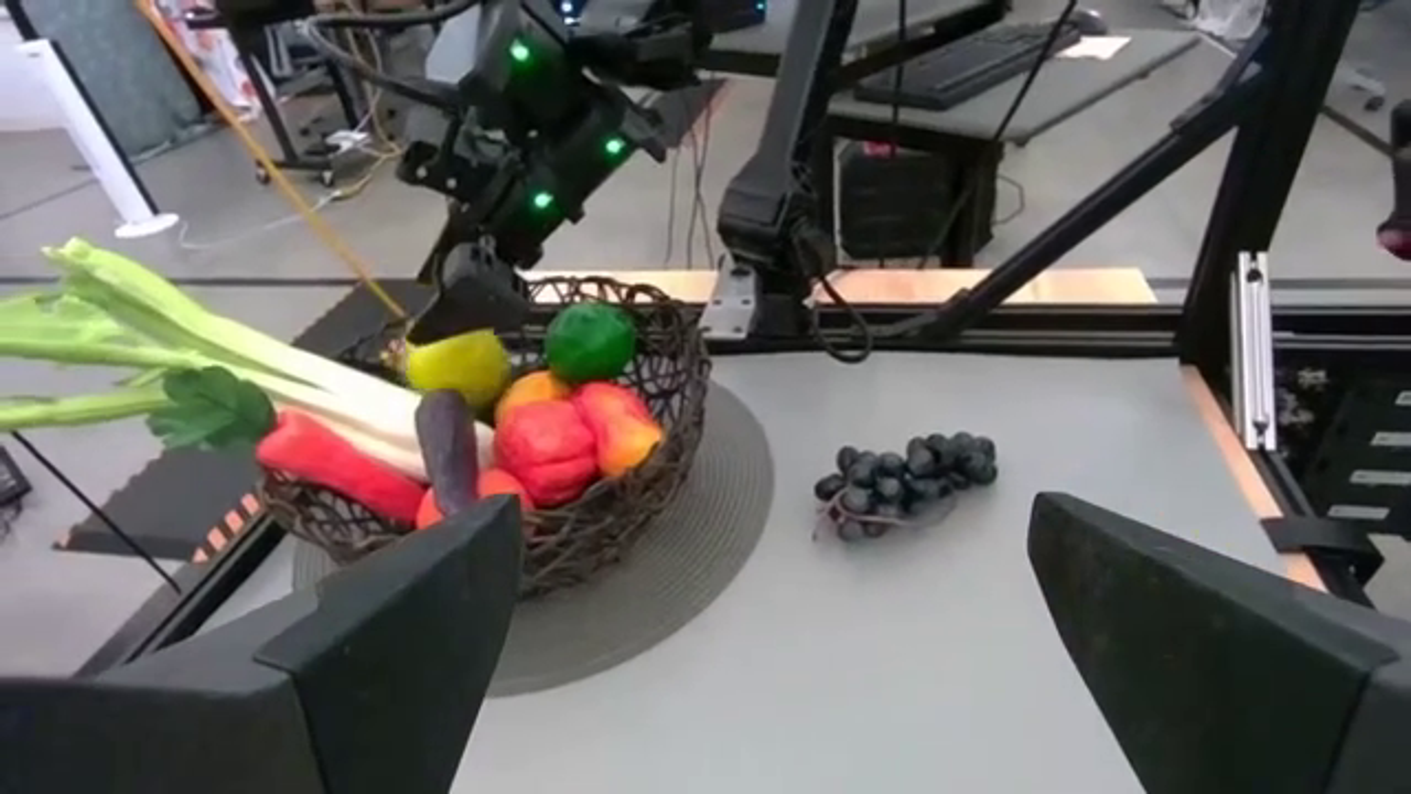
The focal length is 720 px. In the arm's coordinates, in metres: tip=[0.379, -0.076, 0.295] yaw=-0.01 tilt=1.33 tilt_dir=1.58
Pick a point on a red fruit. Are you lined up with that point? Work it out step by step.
Red fruit: pixel (552, 448)
Going straight down, the gripper lands: below the picture
Gap right in the picture: about -0.137 m
Gap up in the picture: about 0.308 m
Picture right, in the arm's axes = (cos(yaw), sin(yaw)) = (cos(-0.01), sin(-0.01)) = (1.000, -0.010)
Picture up, in the arm's axes = (-sin(yaw), cos(yaw)) = (0.010, 1.000)
Move = gap right * picture right + gap up * picture up = -0.137 * (1.000, -0.010) + 0.308 * (0.010, 1.000) = (-0.134, 0.309) m
Goal = tip + move = (0.379, -0.076) + (-0.134, 0.309) = (0.245, 0.233) m
Length of the move = sqrt((-0.134)^2 + 0.309^2) = 0.337 m
Lined up (within 0.02 m)? 0.337 >= 0.02, so no
